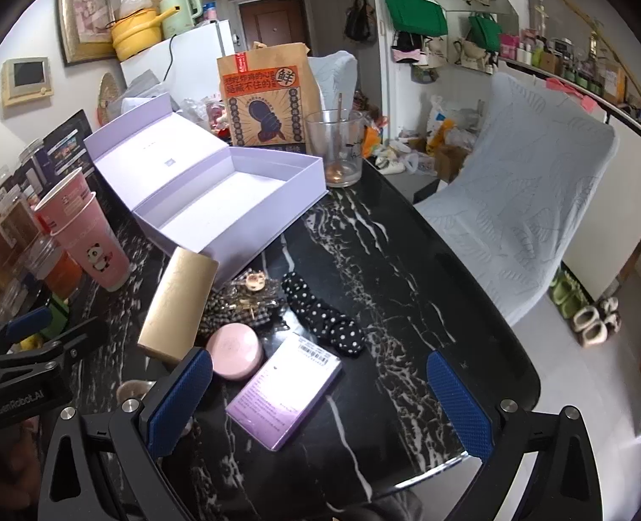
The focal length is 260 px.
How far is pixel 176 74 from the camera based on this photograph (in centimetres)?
78.2

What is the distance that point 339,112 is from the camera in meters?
0.368

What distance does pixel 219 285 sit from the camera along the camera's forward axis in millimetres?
275

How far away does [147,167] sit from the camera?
38.1 cm

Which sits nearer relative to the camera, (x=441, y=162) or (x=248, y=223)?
(x=248, y=223)

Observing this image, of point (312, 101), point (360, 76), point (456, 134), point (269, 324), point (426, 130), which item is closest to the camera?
point (269, 324)

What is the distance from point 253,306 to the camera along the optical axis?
0.225 metres

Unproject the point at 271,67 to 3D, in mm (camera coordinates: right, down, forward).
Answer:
(-78, -310, 330)

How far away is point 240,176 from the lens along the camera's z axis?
0.464m

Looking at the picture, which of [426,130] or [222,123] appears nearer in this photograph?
[222,123]

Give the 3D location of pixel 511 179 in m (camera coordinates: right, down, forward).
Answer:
(0.539, -0.238, 0.570)

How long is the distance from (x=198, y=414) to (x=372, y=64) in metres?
2.466

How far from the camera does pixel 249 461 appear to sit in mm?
154

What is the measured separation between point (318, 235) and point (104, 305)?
0.331 meters

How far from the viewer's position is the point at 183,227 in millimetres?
375

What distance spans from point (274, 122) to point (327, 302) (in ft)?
1.088

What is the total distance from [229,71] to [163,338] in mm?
421

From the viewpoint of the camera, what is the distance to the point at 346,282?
26.7cm

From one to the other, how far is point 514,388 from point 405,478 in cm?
12.2

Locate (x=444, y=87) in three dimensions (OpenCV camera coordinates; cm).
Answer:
(105.3, -149.1, 168.0)

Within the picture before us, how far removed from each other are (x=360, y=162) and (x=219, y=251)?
248mm

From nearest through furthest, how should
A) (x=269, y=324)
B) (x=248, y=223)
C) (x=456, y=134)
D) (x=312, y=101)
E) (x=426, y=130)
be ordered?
(x=269, y=324)
(x=248, y=223)
(x=312, y=101)
(x=456, y=134)
(x=426, y=130)

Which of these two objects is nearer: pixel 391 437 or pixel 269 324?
pixel 391 437
